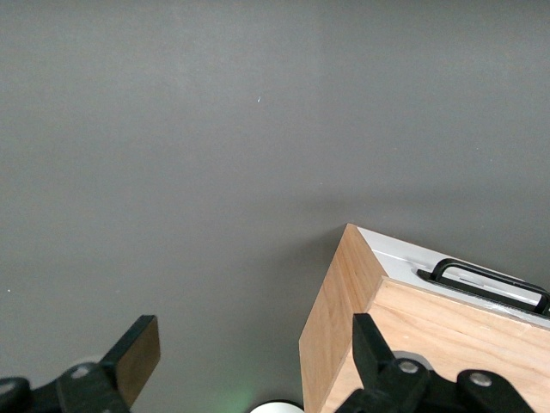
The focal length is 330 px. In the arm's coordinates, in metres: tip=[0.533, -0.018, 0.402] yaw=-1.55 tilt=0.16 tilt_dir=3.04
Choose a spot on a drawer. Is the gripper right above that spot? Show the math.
Drawer: at (455, 275)
Going straight down, the gripper lands at: (276, 187)
Offset right in the image ~ 0.245 m
Offset up in the image ~ -0.100 m
Image right, in the arm's axes = (cos(yaw), sin(yaw)) = (cos(-1.55), sin(-1.55)) = (0.021, -1.000)
Image up, in the arm's axes = (-sin(yaw), cos(yaw)) = (1.000, 0.021)
Move = offset right * image right + offset up * image up = 0.245 * (0.021, -1.000) + (-0.100) * (1.000, 0.021) = (-0.095, -0.247) m
Goal = tip + move = (0.533, -0.018) + (-0.095, -0.247) = (0.438, -0.265) m
Length of the move = sqrt((-0.095)**2 + (-0.247)**2) = 0.265 m
Lined up (within 0.02 m)? 0.265 >= 0.02, so no
